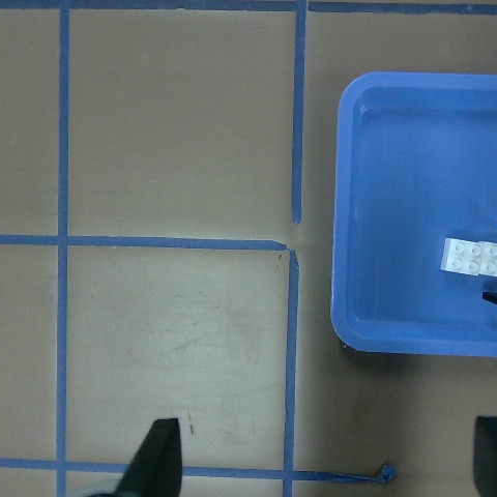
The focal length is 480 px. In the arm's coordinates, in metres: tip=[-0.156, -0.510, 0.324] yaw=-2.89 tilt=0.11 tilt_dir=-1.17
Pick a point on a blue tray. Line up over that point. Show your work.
Blue tray: pixel (447, 155)
Where the gripper would land: (313, 305)
Gap right in the image ~ 0.138 m
Gap up in the image ~ 0.149 m
Image right, in the arm's axes = (cos(yaw), sin(yaw)) = (cos(-2.89), sin(-2.89)) = (-0.969, -0.249)
Image up, in the arm's axes = (-sin(yaw), cos(yaw)) = (0.249, -0.969)
Move = gap right * image right + gap up * image up = 0.138 * (-0.969, -0.249) + 0.149 * (0.249, -0.969) = (-0.097, -0.179) m
New position = tip + move = (-0.156, -0.510) + (-0.097, -0.179) = (-0.253, -0.689) m
Distance to move = sqrt((-0.097)**2 + (-0.179)**2) = 0.204 m
Already lined up (within 0.02 m)? 0.204 >= 0.02, so no
